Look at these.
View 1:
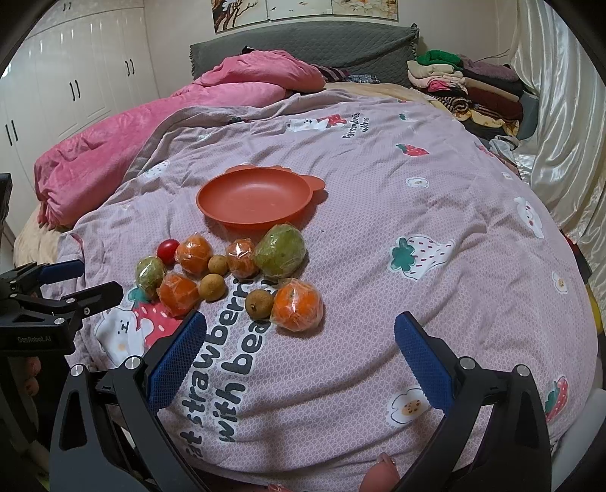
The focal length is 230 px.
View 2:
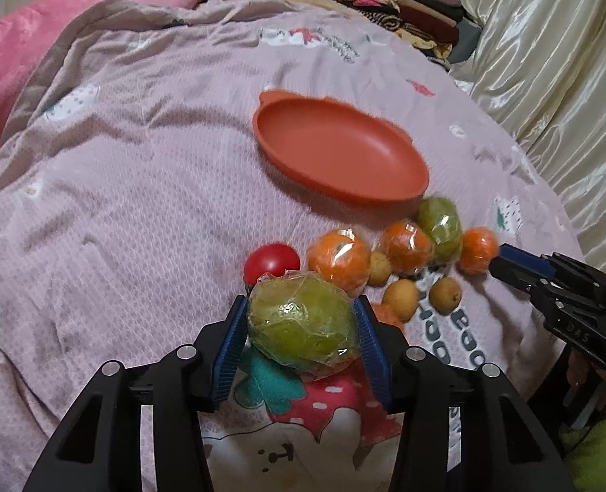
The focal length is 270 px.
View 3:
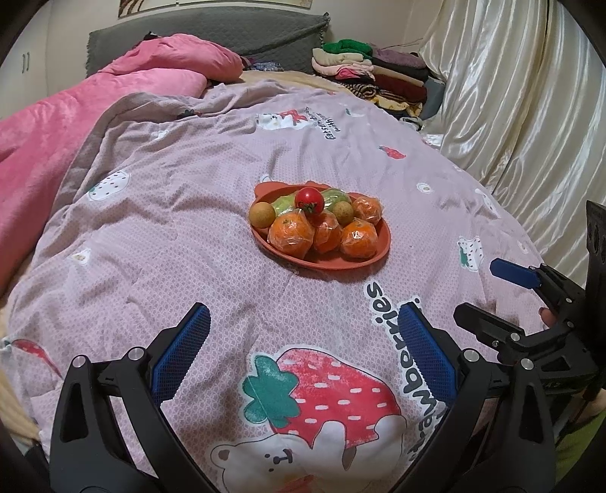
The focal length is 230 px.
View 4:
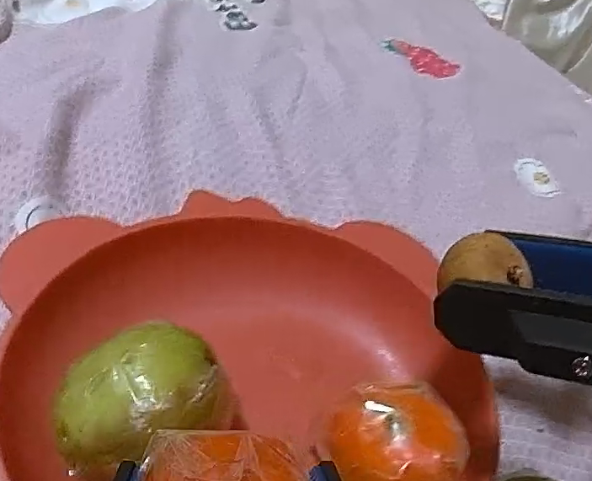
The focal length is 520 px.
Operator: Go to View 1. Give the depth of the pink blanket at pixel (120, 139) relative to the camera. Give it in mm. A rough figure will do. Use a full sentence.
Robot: Judging by eye, the pink blanket at pixel (120, 139) is 389 millimeters from the camera.
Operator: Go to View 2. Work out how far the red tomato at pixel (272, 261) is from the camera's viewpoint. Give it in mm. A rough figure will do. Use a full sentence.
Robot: The red tomato at pixel (272, 261) sits 141 millimeters from the camera.
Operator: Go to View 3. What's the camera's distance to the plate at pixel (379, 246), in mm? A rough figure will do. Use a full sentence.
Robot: The plate at pixel (379, 246) appears at a camera distance of 247 millimeters.
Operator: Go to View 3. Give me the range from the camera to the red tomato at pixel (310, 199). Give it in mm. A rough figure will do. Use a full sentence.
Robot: The range from the camera to the red tomato at pixel (310, 199) is 211 millimeters.
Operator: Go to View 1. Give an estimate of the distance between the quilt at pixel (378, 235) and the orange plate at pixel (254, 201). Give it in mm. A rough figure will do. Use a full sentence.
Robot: The 3D distance between the quilt at pixel (378, 235) and the orange plate at pixel (254, 201) comes to 167 millimeters.
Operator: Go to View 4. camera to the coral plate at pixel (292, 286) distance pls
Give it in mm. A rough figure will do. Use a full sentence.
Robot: The estimated depth of the coral plate at pixel (292, 286) from the camera is 184 millimeters.
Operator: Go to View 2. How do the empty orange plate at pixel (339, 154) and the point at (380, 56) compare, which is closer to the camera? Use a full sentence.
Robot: Comparing how far the empty orange plate at pixel (339, 154) and the point at (380, 56) are from the camera, the nearer is the empty orange plate at pixel (339, 154).
